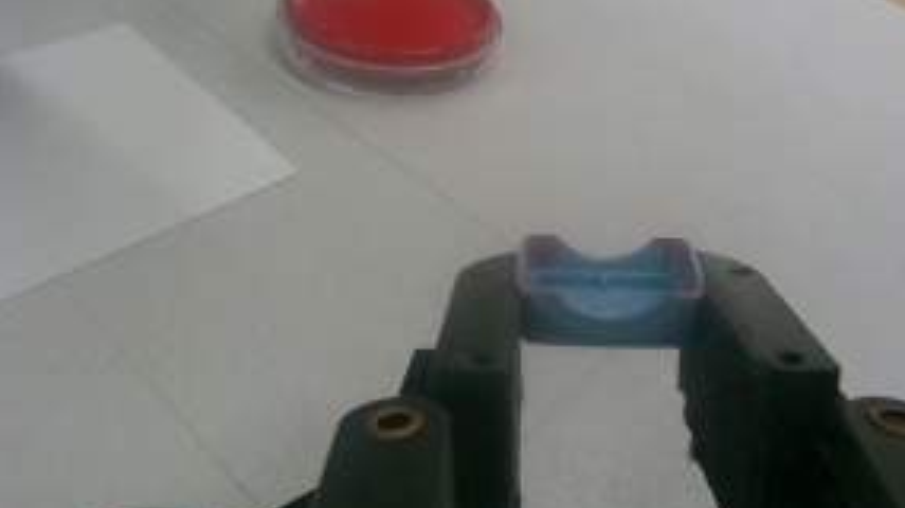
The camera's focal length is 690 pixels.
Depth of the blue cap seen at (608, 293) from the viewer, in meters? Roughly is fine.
0.08 m
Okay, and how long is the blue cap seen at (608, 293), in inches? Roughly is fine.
1 in
